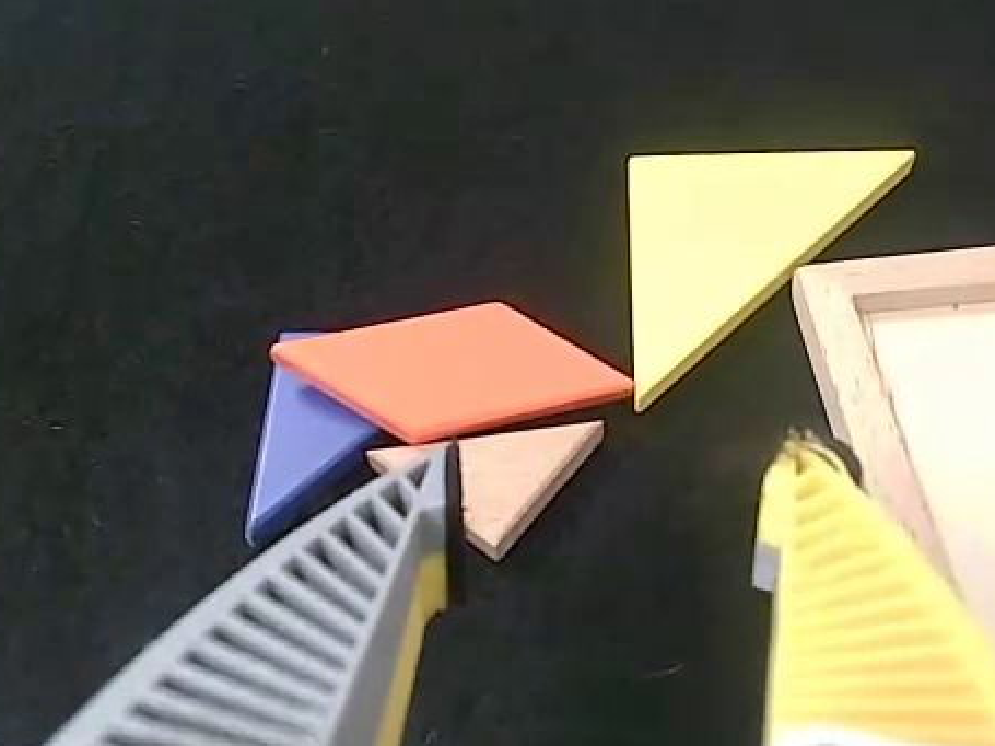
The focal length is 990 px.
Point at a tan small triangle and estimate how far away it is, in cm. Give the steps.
Pixel: (519, 471)
Edge pixels: (484, 437), (500, 558)
Apparent size = √((500 - 484)² + (558 - 437)²) = 122 px
Physical size ≈ 2.4 cm
Distance = focal length · physical size / apparent size = 990 · 2.4 / 122 = 19.5 cm
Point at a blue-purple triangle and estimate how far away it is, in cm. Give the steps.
Pixel: (302, 453)
Edge pixels: (246, 531), (330, 396)
Apparent size = √((330 - 246)² + (531 - 396)²) = 159 px
Physical size ≈ 3.1 cm
Distance = focal length · physical size / apparent size = 990 · 3.1 / 159 = 19.3 cm
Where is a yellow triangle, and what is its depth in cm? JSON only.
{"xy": [740, 237], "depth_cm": 22.7}
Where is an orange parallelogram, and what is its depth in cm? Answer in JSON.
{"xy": [451, 370], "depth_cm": 20.3}
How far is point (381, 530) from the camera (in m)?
0.111
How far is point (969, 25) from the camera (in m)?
0.262
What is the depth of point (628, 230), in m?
0.238
